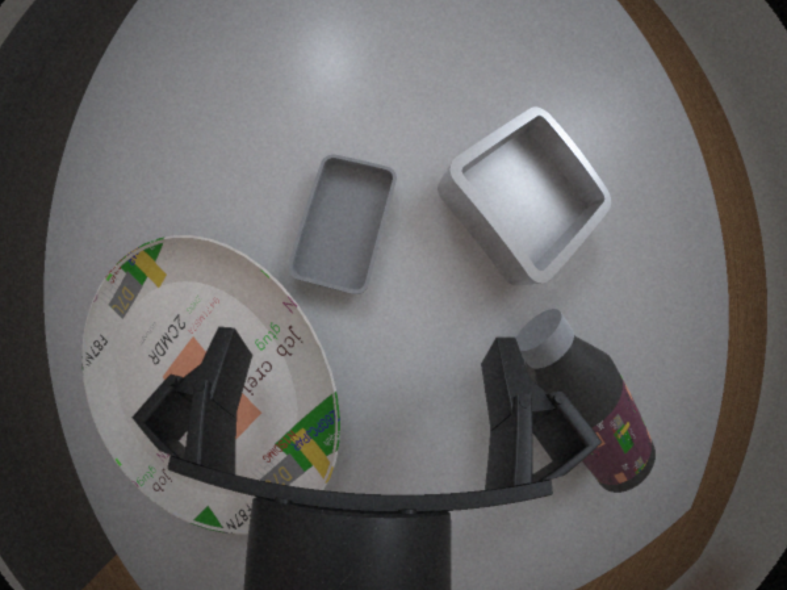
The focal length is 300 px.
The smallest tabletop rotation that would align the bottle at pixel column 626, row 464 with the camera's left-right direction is 47 degrees.
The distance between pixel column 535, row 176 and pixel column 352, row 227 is 118 mm.
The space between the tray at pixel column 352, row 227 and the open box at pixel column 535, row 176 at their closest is 25 mm.
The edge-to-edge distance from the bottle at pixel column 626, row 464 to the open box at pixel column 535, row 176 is 15 mm.
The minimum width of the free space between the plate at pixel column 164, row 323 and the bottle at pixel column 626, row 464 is 91 mm.
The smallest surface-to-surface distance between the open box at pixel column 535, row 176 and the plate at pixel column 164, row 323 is 95 mm.
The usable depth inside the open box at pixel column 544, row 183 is 20 mm.
